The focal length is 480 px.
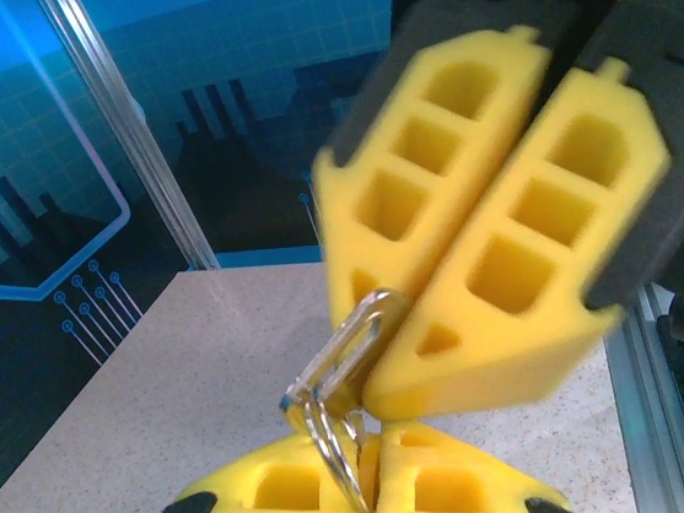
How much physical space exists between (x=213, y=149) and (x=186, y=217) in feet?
0.52

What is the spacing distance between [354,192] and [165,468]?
0.57m

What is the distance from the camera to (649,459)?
403mm

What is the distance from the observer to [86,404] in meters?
0.68

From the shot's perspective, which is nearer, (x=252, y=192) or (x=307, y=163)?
(x=307, y=163)

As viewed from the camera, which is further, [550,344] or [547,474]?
[547,474]

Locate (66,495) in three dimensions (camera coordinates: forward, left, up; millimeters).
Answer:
(554, 318, -276)

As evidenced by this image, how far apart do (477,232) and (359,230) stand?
0.061 feet

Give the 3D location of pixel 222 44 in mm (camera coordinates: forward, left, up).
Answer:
(694, 169, 302)

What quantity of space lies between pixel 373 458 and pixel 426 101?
0.194 ft

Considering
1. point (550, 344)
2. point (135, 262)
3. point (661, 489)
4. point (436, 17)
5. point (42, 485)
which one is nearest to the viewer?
point (550, 344)

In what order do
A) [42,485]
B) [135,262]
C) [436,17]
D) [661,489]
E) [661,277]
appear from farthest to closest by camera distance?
1. [135,262]
2. [42,485]
3. [661,489]
4. [661,277]
5. [436,17]

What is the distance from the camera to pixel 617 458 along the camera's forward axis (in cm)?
40.9

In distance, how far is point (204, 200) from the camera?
88.4cm

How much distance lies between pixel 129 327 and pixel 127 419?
208 mm

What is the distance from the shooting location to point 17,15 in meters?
0.67

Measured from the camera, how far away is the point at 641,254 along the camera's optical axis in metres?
0.07

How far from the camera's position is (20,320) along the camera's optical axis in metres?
0.64

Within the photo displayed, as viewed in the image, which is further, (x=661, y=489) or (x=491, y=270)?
(x=661, y=489)

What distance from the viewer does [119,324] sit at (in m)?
0.78

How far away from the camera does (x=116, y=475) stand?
1.833 ft

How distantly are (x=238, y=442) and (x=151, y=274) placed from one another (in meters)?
0.42

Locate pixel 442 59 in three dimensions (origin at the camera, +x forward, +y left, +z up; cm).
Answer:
(8.3, -1.7, 3.4)
